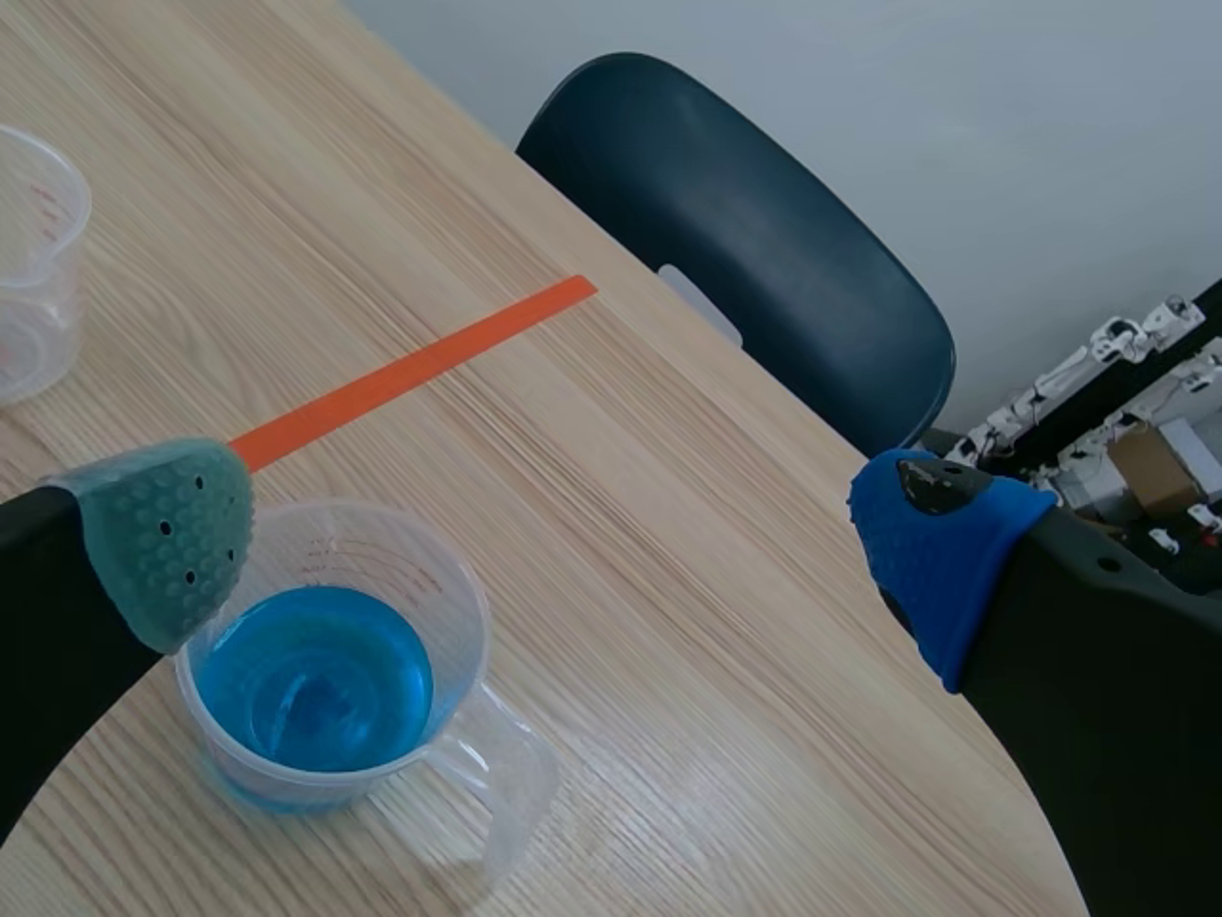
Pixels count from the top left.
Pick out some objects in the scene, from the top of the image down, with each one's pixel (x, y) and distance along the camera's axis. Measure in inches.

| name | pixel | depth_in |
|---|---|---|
| dark teal chair | [655, 157] | 25.6 |
| clear plastic measuring cup | [44, 201] | 12.0 |
| orange tape strip | [275, 440] | 14.1 |
| brown cardboard box | [1152, 470] | 72.4 |
| blue liquid | [310, 679] | 11.3 |
| clear plastic measuring cup | [472, 738] | 12.3 |

